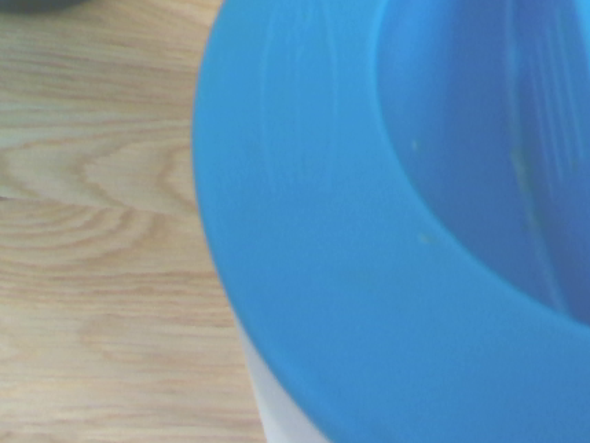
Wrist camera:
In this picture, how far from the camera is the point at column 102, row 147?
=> 39.1 cm
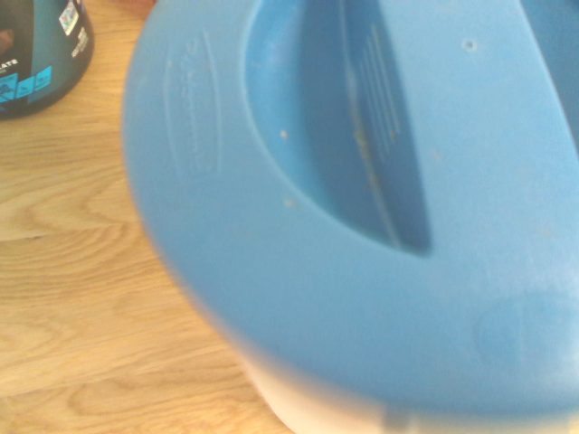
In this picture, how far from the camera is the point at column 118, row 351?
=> 32.8 cm
